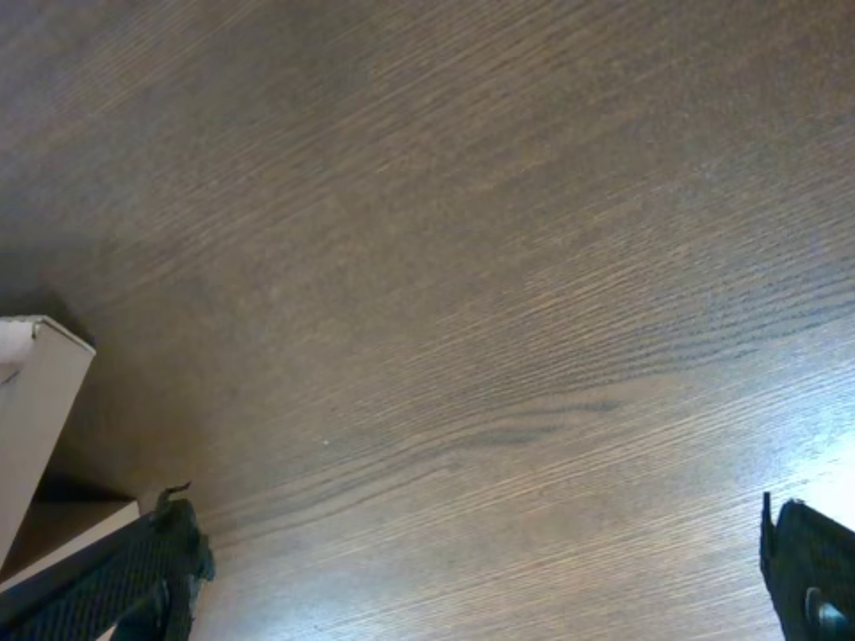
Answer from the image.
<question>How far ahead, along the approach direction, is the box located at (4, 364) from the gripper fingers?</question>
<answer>About 22.9cm</answer>
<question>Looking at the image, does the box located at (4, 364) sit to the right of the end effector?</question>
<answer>No</answer>
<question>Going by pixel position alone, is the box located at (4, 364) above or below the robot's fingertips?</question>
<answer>Above</answer>
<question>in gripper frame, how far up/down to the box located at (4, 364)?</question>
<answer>Down: 9.7cm</answer>
